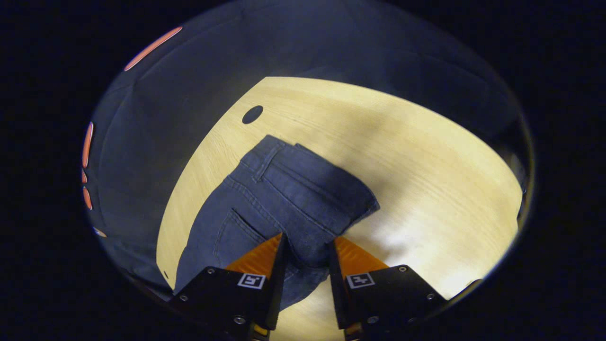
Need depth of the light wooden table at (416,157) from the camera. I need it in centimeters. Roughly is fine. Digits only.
13
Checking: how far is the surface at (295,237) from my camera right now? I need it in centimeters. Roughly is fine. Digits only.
14
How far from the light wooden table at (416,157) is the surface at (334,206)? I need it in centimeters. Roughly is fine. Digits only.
11
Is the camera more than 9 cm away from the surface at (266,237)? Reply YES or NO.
YES
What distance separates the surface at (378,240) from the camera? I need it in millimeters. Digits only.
120
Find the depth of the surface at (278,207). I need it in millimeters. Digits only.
162
